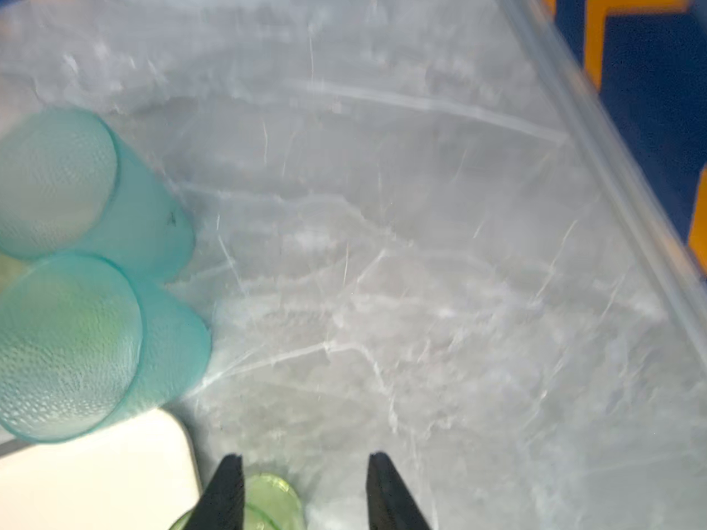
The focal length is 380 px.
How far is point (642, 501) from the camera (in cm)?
22.5
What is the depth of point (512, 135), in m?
0.289
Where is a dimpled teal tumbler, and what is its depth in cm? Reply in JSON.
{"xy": [69, 193], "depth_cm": 19.0}
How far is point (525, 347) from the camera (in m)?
0.253
